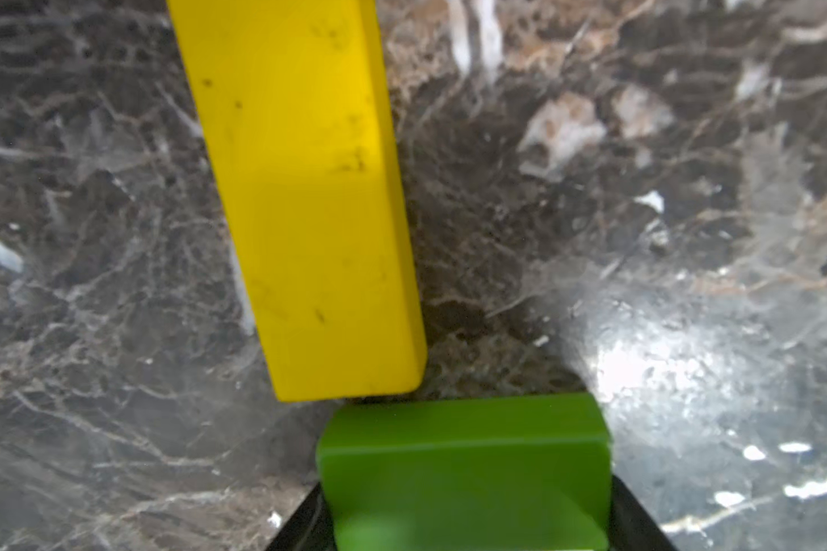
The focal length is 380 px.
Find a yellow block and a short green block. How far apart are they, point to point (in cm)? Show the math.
Yellow block: at (274, 8), depth ≈ 5.7 cm
Short green block: at (448, 476), depth ≈ 7.6 cm
Difference across the image ≈ 7.9 cm
Depth difference = 7.6 − 5.7 = 1.9 cm
Distance = √(difference across the image² + depth difference²) = √(7.9² + 1.9²) = 8.1 cm
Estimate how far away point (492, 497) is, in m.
0.077
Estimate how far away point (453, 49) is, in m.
0.071
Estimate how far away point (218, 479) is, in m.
0.102
